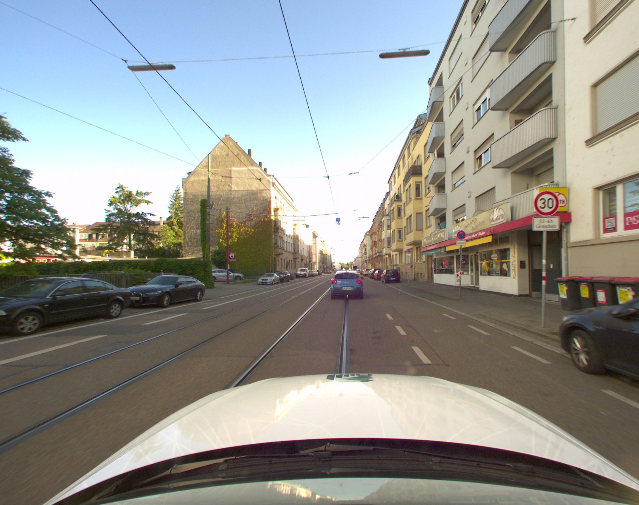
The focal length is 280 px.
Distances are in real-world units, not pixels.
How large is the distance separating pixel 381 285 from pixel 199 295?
16443mm

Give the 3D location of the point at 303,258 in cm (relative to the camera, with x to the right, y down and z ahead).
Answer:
(-386, 152, 7371)

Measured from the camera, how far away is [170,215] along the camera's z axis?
82.5 metres

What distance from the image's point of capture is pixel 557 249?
10.1 metres

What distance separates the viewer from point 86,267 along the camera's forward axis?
25641 millimetres

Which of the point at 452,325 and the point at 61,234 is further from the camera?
the point at 61,234

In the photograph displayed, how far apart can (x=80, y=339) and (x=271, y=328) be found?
448cm

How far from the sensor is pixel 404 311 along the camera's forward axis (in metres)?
9.99

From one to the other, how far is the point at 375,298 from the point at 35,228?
615 inches

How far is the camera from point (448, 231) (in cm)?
2059

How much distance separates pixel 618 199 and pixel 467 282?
11.8 m

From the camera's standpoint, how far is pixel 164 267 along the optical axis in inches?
968

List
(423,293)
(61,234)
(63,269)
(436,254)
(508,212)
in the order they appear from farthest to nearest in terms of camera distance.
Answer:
(63,269), (436,254), (423,293), (61,234), (508,212)

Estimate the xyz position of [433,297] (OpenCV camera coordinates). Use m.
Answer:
(6.29, 2.43, 14.71)

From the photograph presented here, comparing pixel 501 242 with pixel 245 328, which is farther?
pixel 501 242

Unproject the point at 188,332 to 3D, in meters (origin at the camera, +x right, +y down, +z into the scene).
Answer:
(-3.42, 2.10, 7.69)

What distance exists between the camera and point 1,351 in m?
6.49

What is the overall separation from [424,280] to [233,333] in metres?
23.4

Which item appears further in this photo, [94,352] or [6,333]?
[6,333]

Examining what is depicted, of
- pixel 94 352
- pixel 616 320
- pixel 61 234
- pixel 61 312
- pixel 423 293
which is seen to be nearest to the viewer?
pixel 616 320

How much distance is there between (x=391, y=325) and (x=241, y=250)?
42.3m

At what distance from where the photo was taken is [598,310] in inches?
141

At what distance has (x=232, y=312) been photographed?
11.4 m
